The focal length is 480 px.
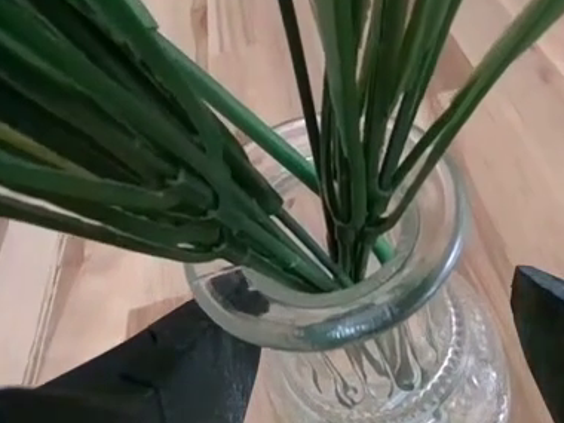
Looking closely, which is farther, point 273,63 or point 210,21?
point 210,21

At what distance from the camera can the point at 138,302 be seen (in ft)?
0.84

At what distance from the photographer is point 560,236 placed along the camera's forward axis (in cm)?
20.3

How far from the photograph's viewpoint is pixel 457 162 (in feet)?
0.81

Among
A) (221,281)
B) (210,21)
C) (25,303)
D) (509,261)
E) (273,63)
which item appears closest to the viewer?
(221,281)

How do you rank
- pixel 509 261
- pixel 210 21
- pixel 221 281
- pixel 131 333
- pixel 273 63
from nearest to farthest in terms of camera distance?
1. pixel 221 281
2. pixel 509 261
3. pixel 131 333
4. pixel 273 63
5. pixel 210 21

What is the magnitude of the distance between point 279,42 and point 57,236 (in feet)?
0.67

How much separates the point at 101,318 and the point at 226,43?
23.5 centimetres

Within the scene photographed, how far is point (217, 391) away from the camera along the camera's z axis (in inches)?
3.14

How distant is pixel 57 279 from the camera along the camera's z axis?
283mm

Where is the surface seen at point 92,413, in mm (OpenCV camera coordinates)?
(-18, 19, 49)

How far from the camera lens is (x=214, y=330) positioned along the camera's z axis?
8.0 centimetres

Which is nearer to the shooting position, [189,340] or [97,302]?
[189,340]

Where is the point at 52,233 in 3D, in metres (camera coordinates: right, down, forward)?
(-0.134, 0.013, 0.306)

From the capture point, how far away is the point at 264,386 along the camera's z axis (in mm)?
206

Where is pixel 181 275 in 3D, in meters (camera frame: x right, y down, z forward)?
(-0.050, 0.033, 0.257)

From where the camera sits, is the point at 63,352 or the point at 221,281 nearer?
the point at 221,281

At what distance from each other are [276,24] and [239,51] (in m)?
0.04

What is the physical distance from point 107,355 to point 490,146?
22.9 centimetres

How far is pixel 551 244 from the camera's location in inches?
7.96

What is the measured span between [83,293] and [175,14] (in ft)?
0.93

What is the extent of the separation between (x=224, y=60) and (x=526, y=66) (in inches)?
8.60

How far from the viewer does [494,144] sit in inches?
9.69
